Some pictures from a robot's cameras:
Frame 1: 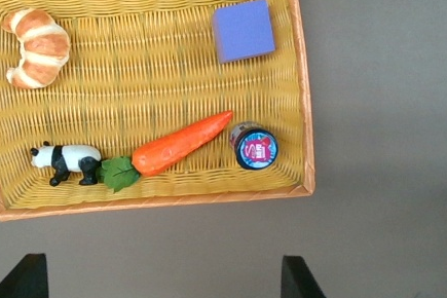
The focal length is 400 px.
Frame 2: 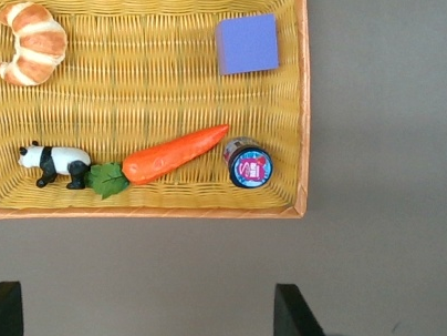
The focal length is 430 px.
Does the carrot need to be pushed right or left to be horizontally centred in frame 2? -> Right.
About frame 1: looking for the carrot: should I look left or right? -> Left.
